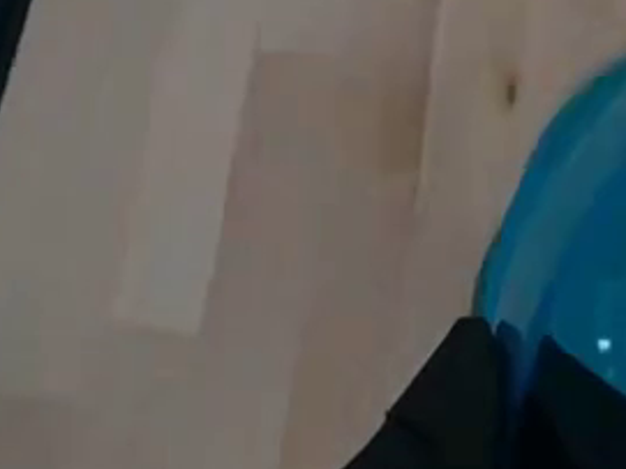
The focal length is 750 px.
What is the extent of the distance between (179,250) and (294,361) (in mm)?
73

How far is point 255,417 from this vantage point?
319 mm

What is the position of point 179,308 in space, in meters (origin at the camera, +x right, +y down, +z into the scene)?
(-0.057, 0.032, 0.338)

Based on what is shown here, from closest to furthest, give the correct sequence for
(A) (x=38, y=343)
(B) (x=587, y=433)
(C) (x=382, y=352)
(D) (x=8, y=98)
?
(B) (x=587, y=433), (C) (x=382, y=352), (A) (x=38, y=343), (D) (x=8, y=98)

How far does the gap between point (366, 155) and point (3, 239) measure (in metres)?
0.17

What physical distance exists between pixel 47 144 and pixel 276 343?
14.7cm

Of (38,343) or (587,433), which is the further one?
(38,343)

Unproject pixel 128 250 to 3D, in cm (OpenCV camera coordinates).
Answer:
(-8.1, 0.7, 34.9)

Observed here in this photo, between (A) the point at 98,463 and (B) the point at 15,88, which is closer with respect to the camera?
(A) the point at 98,463

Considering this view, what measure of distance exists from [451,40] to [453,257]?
10.6 cm

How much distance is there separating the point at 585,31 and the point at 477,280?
5.17 inches

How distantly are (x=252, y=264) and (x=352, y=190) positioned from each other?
0.05 meters

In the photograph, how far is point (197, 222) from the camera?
1.139 feet

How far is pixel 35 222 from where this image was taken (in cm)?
36.2

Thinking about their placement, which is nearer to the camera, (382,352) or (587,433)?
(587,433)

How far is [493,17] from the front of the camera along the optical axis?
1.142 feet

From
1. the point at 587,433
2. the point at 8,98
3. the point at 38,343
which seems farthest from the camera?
the point at 8,98

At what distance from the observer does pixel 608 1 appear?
340 mm

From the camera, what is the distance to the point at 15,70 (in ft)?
1.26

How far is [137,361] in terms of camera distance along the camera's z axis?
335 millimetres

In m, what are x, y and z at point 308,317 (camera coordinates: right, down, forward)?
(-0.001, 0.035, 0.326)

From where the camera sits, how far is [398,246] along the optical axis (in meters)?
0.33

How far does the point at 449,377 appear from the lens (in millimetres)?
82
